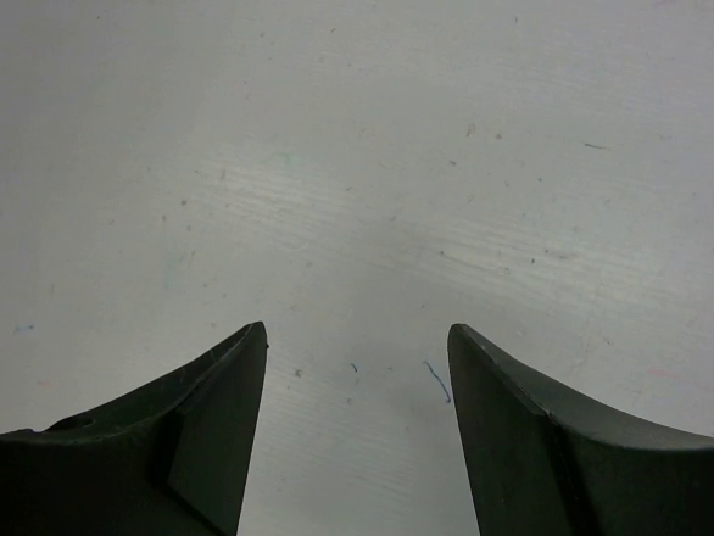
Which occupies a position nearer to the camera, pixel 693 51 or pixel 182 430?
pixel 182 430

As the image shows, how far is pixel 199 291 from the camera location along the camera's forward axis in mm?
279

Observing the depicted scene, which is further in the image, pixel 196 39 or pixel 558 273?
pixel 196 39

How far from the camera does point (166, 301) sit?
0.282m

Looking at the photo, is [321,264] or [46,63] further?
[46,63]

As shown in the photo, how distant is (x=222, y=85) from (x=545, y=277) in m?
0.216

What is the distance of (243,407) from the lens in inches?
4.72

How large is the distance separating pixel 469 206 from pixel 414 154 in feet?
0.136

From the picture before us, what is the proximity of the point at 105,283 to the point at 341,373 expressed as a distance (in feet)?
0.517

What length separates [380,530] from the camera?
0.794 ft

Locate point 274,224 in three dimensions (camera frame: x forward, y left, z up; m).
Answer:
(0.273, 0.047, 0.024)

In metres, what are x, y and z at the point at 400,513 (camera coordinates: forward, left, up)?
(0.241, -0.022, -0.126)

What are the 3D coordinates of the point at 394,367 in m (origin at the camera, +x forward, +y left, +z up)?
(0.250, -0.019, -0.052)

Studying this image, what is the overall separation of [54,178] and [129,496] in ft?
1.015

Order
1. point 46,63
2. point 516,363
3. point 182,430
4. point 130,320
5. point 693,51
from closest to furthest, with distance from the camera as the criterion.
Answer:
point 182,430 < point 516,363 < point 693,51 < point 130,320 < point 46,63

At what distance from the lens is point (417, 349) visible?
0.249 metres

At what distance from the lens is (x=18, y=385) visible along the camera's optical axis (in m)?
0.297

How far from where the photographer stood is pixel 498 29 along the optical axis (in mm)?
259

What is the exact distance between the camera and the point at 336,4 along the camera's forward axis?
28.1 cm

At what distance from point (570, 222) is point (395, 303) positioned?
0.321ft

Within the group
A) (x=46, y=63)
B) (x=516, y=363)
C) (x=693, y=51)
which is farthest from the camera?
(x=46, y=63)

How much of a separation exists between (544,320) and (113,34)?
1.039ft

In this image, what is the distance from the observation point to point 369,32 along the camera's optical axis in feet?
0.902
